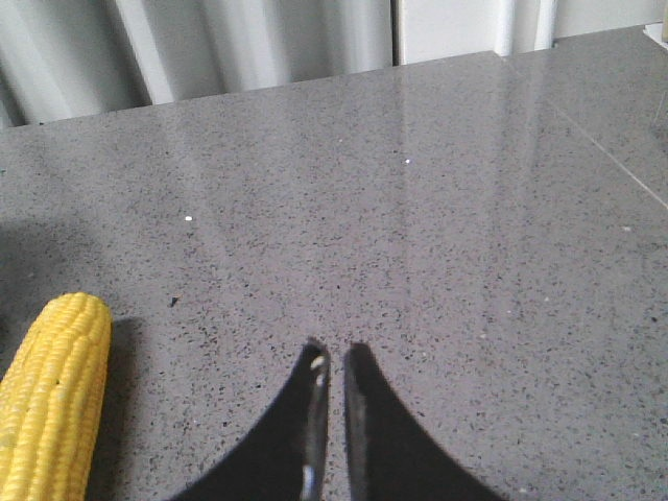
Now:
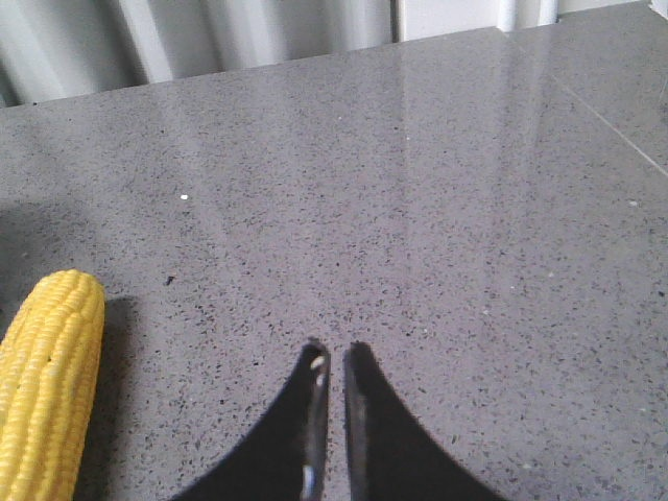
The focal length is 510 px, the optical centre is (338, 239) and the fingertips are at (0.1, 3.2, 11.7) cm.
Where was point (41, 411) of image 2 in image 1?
[50, 434]
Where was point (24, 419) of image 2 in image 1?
[33, 442]
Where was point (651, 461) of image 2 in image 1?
[644, 486]
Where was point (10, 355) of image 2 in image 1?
[20, 378]
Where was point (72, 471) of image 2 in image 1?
[79, 493]
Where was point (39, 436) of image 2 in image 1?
[47, 459]
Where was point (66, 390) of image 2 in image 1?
[73, 413]
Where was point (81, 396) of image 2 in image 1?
[88, 418]
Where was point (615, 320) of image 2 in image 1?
[609, 346]
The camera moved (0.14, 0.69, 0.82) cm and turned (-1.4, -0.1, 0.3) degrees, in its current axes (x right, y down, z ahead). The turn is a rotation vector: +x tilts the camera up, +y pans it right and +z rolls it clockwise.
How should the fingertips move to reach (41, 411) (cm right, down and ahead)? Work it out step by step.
Same point in image 1: (50, 434)
Lens distortion: small
Without the rotation = (50, 434) rotated by (1.4, 0.1, -0.3) degrees = (55, 421)
Disparity in x = 55 - 41 = 14 px
Pixels from centre = 55 - 338 = -283 px
Depth = (focal length * move right - pixels from centre * move ahead) / disparity = (510 * 0.14 - (-283) * 0.82) / 14 = (71.4 - (-232.06)) / 14 = 303.46 / 14 = 21.7 cm
Right of the camera ≈ -12.5 cm
Down from the camera ≈ 7.2 cm
Offset = (right, down, depth) - fingertips = (-12.5, 7.2, 21.7) - (0.1, 3.2, 11.7) = (-12.6, 4.0, 10.0) cm
Is that point where the fingertips would close? no
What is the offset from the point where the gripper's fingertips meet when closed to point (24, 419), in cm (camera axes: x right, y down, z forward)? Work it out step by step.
Same point in image 1: (33, 442)
Lens distortion: small
Without the rotation = (33, 442) rotated by (1.4, 0.1, -0.3) degrees = (38, 429)
Disparity in x = 38 - 24 = 14 px
Pixels from centre = 38 - 338 = -300 px
Depth = (focal length * move right - pixels from centre * move ahead) / disparity = (510 * 0.14 - (-300) * 0.82) / 14 = (71.4 - (-246)) / 14 = 317.4 / 14 = 22.7 cm
Right of the camera = (x - centre x) * depth / focal length = (24 - 338) * 22.7 / 510 = -14.0 cm
Down from the camera = (y - centre y) * depth / focal length = (419 - 239) * 22.7 / 510 = 8.0 cm
Offset = (right, down, depth) - fingertips = (-14.0, 8.0, 22.7) - (0.1, 3.2, 11.7) = (-14.1, 4.8, 11.0) cm
Is that point where the fingertips would close? no
